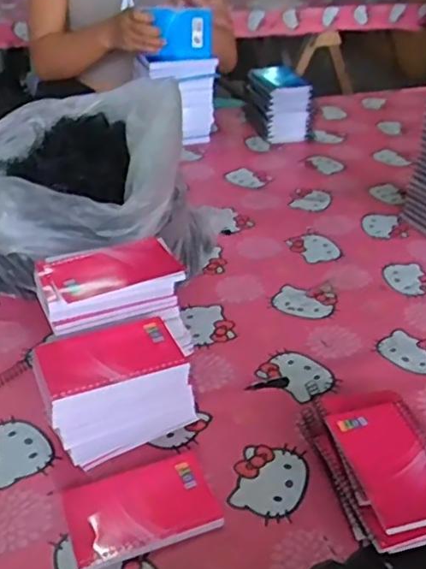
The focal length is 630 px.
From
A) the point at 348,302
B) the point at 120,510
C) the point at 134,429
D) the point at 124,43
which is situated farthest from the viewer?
the point at 124,43

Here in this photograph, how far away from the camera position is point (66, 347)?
614 mm

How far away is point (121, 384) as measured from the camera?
1.893 ft

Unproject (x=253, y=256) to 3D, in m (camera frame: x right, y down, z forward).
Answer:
(0.062, -0.043, 0.958)

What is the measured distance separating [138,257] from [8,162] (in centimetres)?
31.5

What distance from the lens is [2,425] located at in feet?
2.15

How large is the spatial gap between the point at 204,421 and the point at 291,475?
0.368ft

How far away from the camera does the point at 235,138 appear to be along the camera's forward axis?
133.2 cm

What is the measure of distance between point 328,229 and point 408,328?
25.5cm

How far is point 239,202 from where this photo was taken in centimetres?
113.4

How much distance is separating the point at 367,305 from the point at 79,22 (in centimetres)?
91.2

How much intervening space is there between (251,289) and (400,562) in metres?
0.43

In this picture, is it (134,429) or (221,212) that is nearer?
(134,429)

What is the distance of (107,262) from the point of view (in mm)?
674

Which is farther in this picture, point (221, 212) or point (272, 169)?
point (272, 169)

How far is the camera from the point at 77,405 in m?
0.56

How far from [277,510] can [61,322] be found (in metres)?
0.28

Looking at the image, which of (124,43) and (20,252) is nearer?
(20,252)

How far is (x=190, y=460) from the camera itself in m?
0.61

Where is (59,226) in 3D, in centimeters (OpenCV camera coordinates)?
(-18.0, -6.8, 74.7)

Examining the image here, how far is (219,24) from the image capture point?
55.26 inches

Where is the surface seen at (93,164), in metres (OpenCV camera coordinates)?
(-0.152, -0.153, 0.813)

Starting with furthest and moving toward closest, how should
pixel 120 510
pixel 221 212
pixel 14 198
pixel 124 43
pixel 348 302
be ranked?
1. pixel 124 43
2. pixel 221 212
3. pixel 348 302
4. pixel 14 198
5. pixel 120 510
